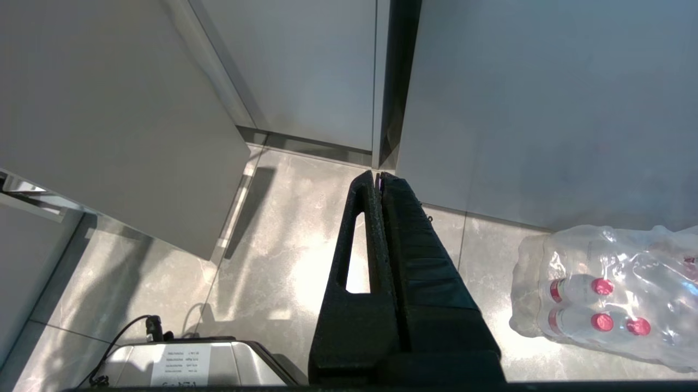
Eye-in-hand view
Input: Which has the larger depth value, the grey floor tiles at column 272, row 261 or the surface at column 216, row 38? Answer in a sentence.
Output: From the camera's viewpoint, the farther of the grey floor tiles at column 272, row 261 and the surface at column 216, row 38 is the grey floor tiles at column 272, row 261.
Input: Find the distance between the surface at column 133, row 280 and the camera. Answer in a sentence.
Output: In this image, the depth of the surface at column 133, row 280 is roughly 87.4 cm.
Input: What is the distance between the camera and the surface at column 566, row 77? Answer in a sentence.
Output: The camera's distance to the surface at column 566, row 77 comes out to 41.4 cm.
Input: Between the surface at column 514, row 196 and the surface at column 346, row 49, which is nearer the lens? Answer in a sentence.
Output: Depth-wise, of the surface at column 346, row 49 and the surface at column 514, row 196, the nearer is the surface at column 346, row 49.
